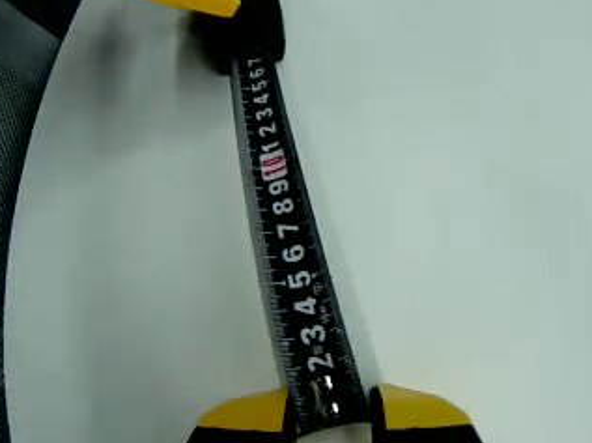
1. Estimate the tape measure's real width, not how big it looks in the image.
That'd be about 0.023 metres.
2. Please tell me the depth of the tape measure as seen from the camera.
It's 0.116 metres away.
